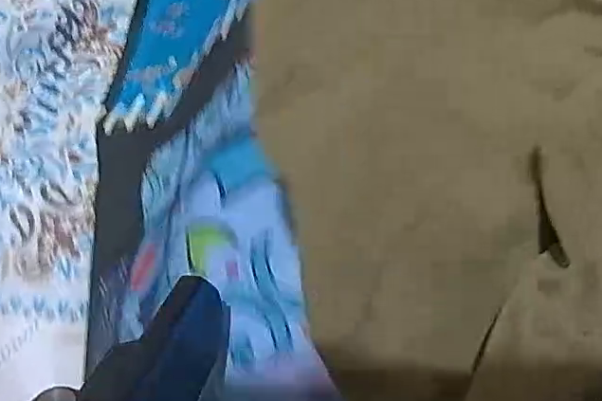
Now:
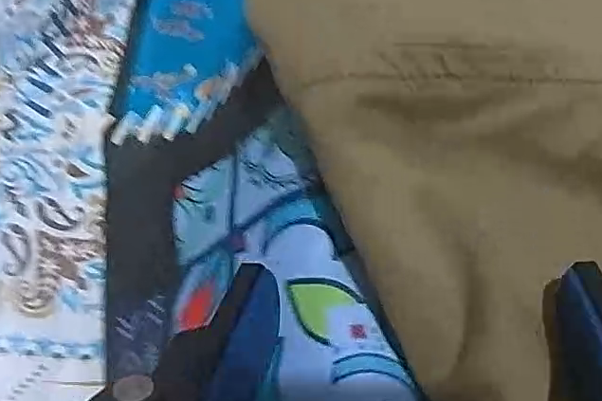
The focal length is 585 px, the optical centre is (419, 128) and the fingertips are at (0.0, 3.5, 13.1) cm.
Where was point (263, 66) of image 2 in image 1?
[216, 47]
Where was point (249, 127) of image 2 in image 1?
[200, 105]
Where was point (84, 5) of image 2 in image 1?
[87, 16]
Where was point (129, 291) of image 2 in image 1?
[108, 256]
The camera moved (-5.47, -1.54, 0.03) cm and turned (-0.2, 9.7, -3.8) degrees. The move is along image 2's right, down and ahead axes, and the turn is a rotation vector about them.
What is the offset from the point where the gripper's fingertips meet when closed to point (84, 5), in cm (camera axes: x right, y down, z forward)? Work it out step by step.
Match in image 1: (87, 16)
Lens distortion: too large to triangulate
Depth ≈ 22.5 cm
Right of the camera ≈ -14.9 cm
Down from the camera ≈ -5.5 cm
From the fingertips = (right, down, depth) - fingertips = (-14.9, -5.5, 22.5) - (0.0, 3.5, 13.1) = (-14.9, -9.0, 9.4) cm
If I closed now, would that point be between the fingertips? no
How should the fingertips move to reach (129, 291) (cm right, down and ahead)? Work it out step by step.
Match in image 1: (108, 256)
Lens distortion: too large to triangulate
Depth ≈ 17.0 cm
Right of the camera ≈ -9.5 cm
Down from the camera ≈ 5.4 cm
From the fingertips = (right, down, depth) - fingertips = (-9.5, 5.4, 17.0) - (0.0, 3.5, 13.1) = (-9.5, 1.9, 3.9) cm
If I closed now, would that point be between the fingertips? no
